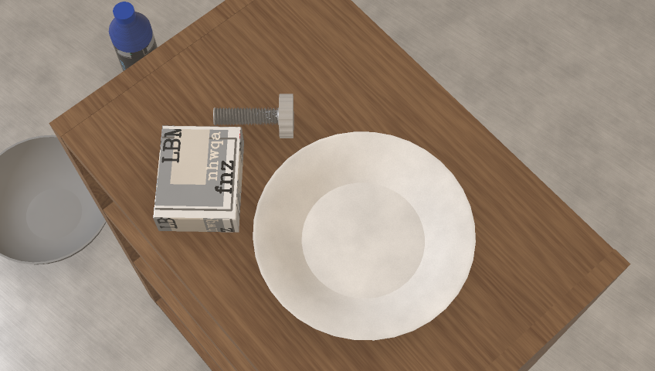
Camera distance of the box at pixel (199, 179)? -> 752 millimetres
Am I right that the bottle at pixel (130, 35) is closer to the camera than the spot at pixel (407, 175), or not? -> no
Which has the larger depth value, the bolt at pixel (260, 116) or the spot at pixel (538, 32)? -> the spot at pixel (538, 32)
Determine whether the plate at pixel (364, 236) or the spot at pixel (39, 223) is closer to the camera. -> the plate at pixel (364, 236)
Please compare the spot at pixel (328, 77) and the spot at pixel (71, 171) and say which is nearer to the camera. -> the spot at pixel (328, 77)
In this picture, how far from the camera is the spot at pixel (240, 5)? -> 857 millimetres
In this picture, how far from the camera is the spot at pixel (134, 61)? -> 1361 millimetres
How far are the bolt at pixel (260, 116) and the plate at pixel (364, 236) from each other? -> 136 millimetres
